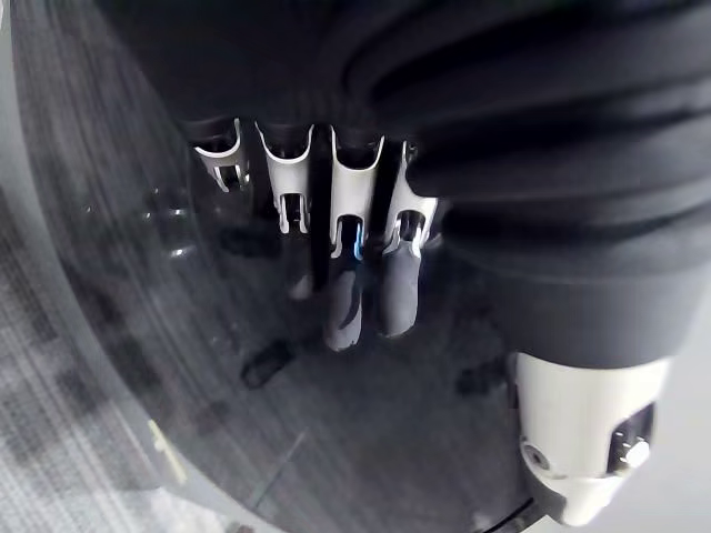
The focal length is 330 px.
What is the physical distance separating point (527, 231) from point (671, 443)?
5.25 inches

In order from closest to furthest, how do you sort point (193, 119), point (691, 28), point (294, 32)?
point (691, 28), point (294, 32), point (193, 119)

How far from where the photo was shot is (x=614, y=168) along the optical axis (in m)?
0.05

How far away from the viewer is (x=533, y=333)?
70mm

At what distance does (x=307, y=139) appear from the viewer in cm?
11.1

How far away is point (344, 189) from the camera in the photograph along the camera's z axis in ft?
0.37

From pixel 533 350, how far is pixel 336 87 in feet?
0.23

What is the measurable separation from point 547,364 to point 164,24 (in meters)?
0.10

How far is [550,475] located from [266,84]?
0.12 m

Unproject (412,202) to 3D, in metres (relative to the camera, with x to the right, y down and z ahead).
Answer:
(0.016, -0.024, 0.111)

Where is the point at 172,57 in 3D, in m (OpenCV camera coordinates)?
(-0.041, -0.047, 0.072)

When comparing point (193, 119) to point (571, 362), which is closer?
point (571, 362)

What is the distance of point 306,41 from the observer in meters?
0.06

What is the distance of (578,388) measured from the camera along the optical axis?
2.81 inches

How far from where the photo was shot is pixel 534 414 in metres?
0.08

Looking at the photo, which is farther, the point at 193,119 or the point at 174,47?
the point at 193,119

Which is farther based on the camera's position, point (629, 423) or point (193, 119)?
point (193, 119)

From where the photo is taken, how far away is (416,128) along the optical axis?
6.5 centimetres

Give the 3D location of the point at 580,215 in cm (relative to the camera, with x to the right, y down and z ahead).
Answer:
(3.4, -1.0, 5.3)

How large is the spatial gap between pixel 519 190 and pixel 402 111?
2.6 cm

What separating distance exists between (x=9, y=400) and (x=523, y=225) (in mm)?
676

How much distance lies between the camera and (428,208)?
4.89 inches

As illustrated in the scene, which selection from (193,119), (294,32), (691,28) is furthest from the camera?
(193,119)
